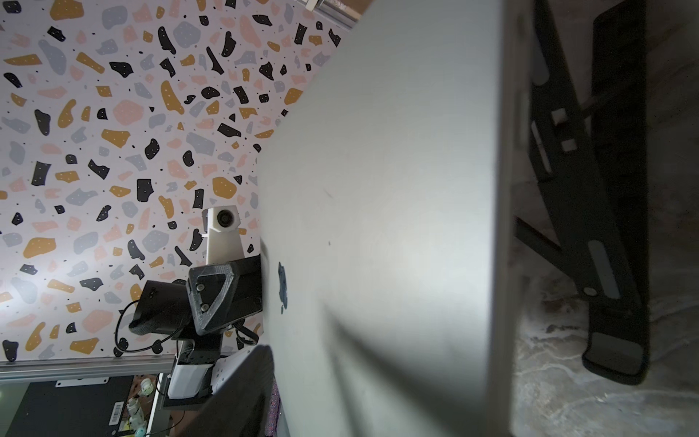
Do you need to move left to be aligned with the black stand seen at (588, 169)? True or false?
false

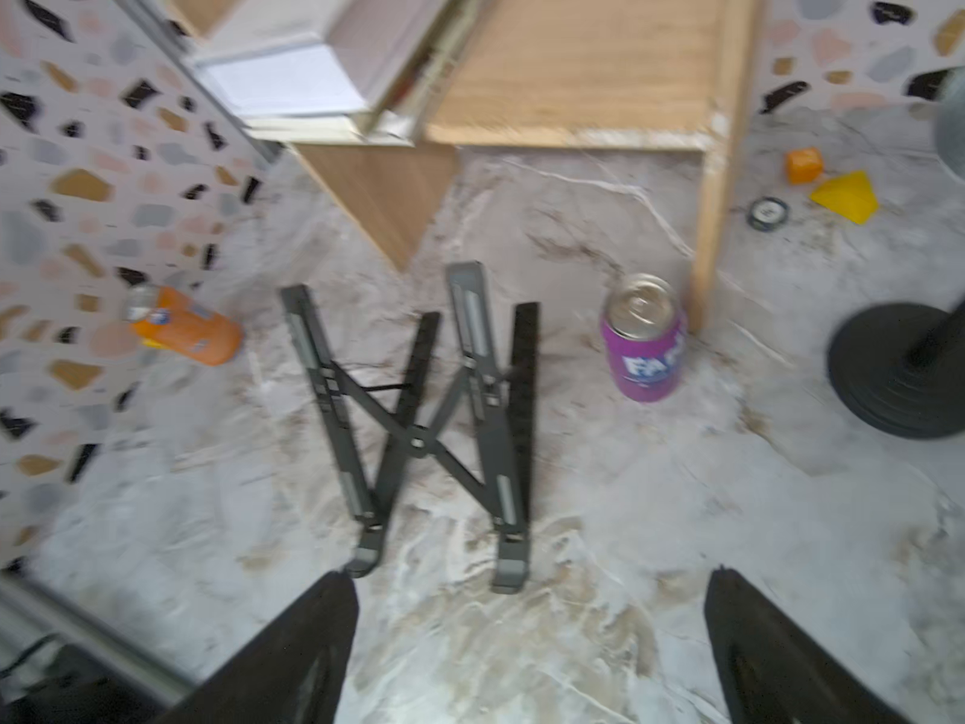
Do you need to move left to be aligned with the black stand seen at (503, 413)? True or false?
true

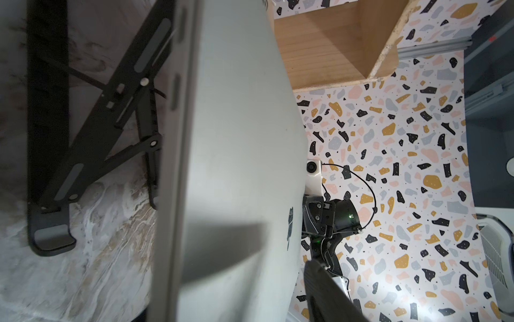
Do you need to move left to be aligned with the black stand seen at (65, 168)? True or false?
true

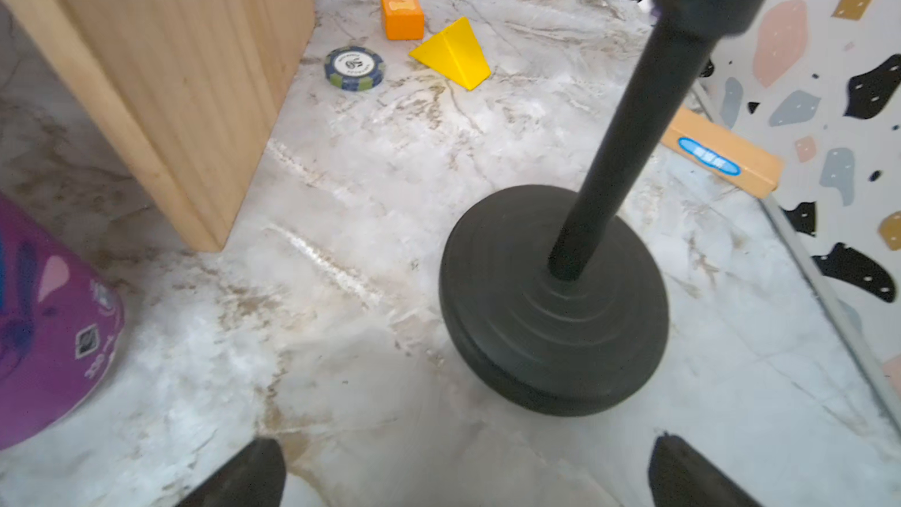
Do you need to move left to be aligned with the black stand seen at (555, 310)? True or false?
false

